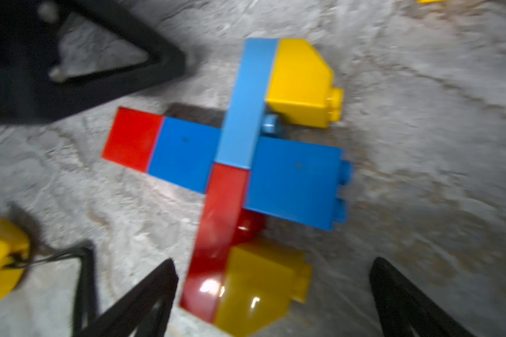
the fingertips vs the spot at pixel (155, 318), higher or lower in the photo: Higher.
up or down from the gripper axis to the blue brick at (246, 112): Up.
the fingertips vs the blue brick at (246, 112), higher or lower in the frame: Lower.
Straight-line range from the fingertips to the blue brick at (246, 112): 2.9 in.
